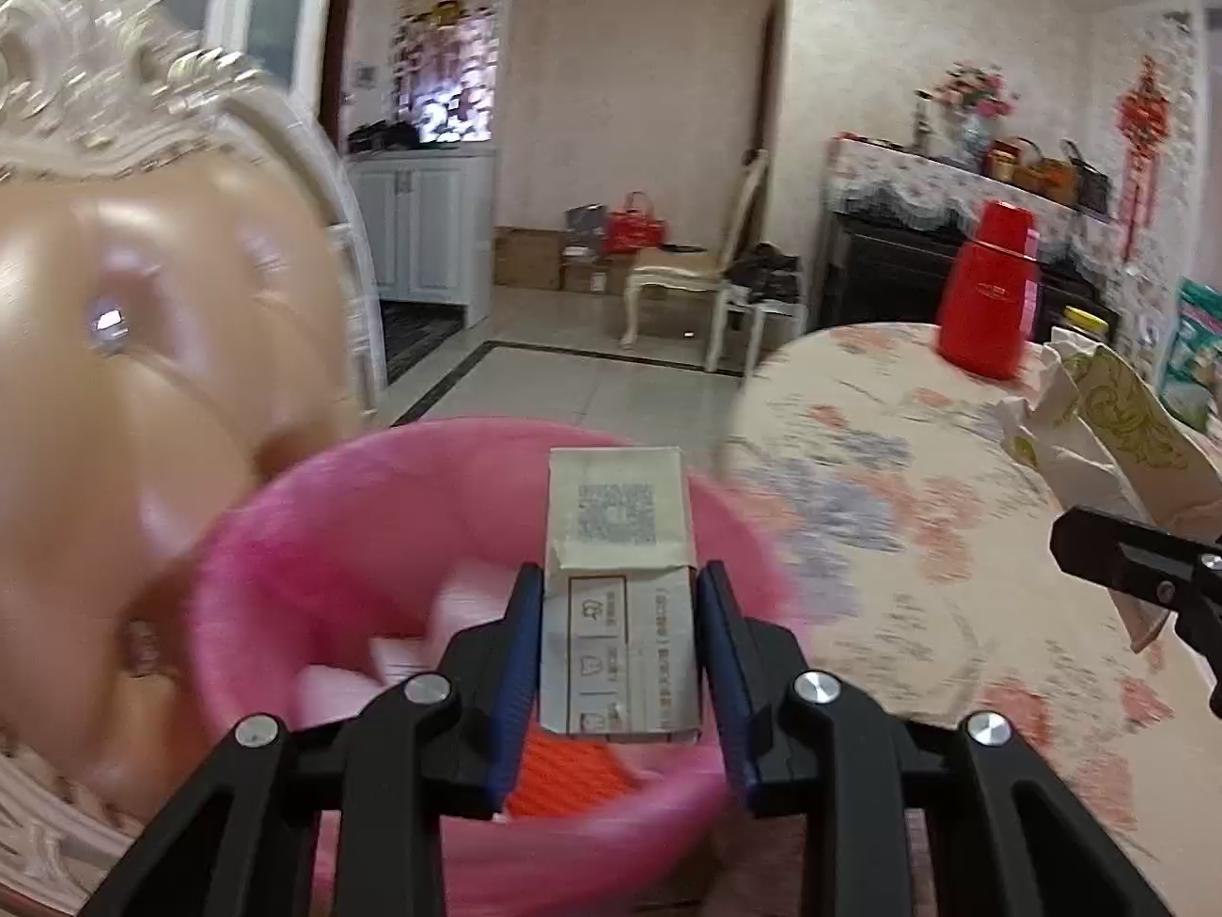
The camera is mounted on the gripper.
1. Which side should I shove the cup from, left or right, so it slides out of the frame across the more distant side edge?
Right.
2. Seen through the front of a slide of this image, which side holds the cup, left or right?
Right.
